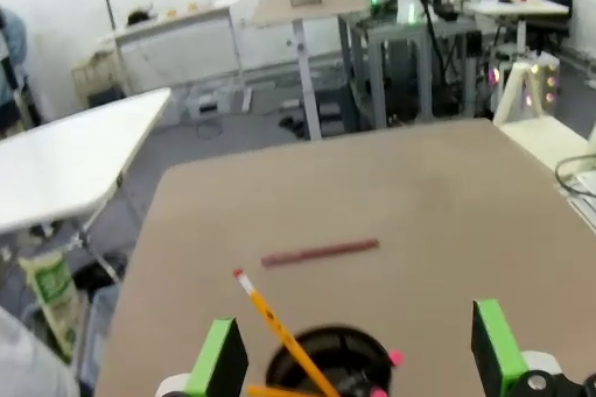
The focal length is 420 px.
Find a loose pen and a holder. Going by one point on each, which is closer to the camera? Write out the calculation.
Loose pen: pixel (321, 253), depth: about 49.7 cm
Holder: pixel (328, 392), depth: about 26.7 cm
Compare the depths: 26.7 < 49.7
Closer: holder
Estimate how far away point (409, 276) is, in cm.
45.7
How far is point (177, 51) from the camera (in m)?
3.705
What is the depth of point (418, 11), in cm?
215.4
